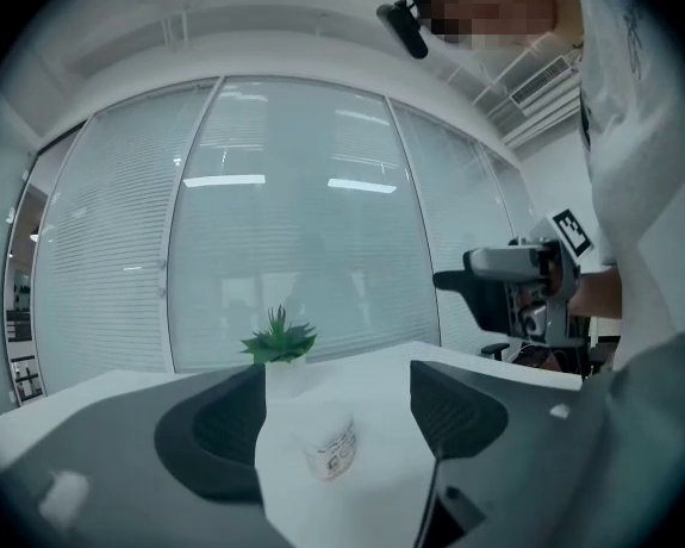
- the spot at pixel x=247, y=300 distance from lens (centimeters): 56.6
- nearer item, the spot at pixel x=438, y=315 vs the spot at pixel x=352, y=311: spot at pixel x=352, y=311
- the spot at pixel x=241, y=296 or the spot at pixel x=346, y=250 farther away: spot at pixel x=346, y=250
- viewer distance to the spot at pixel x=375, y=357 (centimeters): 56.6
